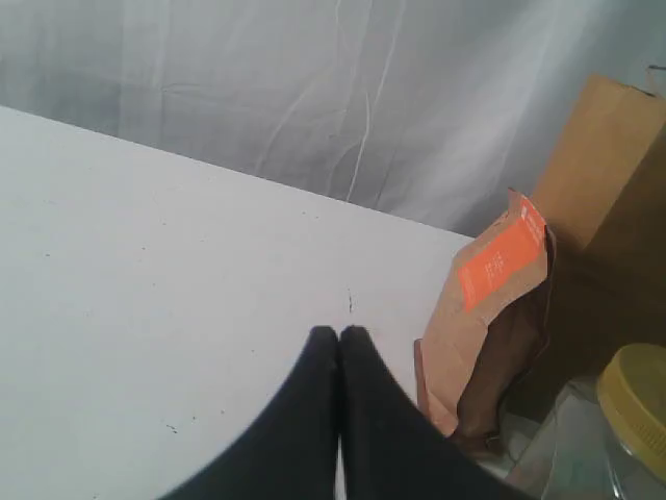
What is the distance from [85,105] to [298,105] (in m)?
0.335

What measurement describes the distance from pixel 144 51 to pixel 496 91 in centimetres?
53.0

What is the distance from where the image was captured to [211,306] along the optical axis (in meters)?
0.442

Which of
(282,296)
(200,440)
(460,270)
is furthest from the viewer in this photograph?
(282,296)

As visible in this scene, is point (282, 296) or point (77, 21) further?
point (77, 21)

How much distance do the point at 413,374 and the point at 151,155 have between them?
0.454 meters

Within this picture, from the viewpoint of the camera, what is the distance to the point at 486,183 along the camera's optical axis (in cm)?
82.9

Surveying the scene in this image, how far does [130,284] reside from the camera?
436 mm

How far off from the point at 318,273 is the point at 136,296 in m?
0.191

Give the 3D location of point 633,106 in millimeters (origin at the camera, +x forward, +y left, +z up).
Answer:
(365, -213, 85)

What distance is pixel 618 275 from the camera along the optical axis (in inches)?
14.64

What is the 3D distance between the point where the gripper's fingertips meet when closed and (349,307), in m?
0.389

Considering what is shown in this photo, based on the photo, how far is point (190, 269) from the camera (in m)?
0.483

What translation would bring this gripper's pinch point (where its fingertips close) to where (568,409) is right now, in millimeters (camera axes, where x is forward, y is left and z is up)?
(149, -121, -63)

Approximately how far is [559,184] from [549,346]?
132 millimetres

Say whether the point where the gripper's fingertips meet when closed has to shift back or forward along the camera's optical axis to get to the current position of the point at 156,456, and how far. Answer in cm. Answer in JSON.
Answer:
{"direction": "forward", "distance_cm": 18.4}

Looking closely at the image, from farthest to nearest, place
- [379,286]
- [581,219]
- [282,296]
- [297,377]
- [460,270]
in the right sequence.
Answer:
[379,286]
[282,296]
[460,270]
[581,219]
[297,377]

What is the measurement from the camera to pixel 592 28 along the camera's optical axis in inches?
28.40

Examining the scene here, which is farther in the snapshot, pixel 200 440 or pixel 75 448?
pixel 200 440

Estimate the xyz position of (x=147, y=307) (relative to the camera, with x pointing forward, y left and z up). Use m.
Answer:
(0.415, 0.149, -0.065)

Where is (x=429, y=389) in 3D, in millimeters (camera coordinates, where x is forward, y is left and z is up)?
(401, -76, -126)

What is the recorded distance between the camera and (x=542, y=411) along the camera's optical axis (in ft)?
1.424

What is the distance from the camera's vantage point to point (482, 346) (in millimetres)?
339

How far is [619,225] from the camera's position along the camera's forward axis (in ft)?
1.172

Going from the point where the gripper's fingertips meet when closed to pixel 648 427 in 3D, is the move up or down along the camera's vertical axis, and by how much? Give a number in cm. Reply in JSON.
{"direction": "down", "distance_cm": 5.1}

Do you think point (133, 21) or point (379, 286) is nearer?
point (379, 286)

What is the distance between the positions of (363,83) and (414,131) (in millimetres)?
109
